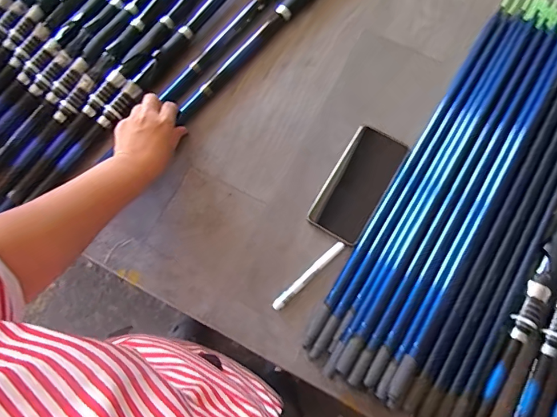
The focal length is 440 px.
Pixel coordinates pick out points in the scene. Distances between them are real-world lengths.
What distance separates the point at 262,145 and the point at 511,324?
15.32 inches

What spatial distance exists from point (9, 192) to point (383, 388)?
20.87 inches

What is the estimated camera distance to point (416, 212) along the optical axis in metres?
0.580

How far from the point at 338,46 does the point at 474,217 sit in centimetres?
31.3

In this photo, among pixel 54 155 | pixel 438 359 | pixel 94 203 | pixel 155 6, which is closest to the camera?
pixel 94 203

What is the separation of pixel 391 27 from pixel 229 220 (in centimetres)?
38.3

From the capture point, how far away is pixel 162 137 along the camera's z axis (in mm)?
542

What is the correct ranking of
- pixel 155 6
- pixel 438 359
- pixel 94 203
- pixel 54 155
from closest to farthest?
pixel 94 203 < pixel 438 359 < pixel 54 155 < pixel 155 6

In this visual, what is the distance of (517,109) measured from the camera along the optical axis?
1.979 feet

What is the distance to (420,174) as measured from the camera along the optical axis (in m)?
0.601

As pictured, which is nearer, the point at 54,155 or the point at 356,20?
the point at 54,155

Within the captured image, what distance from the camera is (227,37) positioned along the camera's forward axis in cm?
64.3

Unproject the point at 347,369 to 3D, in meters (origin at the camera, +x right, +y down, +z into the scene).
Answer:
(0.080, 0.188, 0.515)

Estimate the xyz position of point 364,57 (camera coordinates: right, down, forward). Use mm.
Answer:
(126, -223, 655)

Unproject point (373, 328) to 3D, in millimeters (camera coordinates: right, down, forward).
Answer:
(112, 143, 527)

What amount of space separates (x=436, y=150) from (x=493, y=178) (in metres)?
0.079

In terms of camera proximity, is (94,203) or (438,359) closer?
(94,203)

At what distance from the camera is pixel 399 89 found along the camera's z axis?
25.31 inches

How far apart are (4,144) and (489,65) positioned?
0.687m

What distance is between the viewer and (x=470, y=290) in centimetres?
55.0

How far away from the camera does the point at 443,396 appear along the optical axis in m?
0.526

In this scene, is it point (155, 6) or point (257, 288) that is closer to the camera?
point (257, 288)

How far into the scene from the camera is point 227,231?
1.935ft
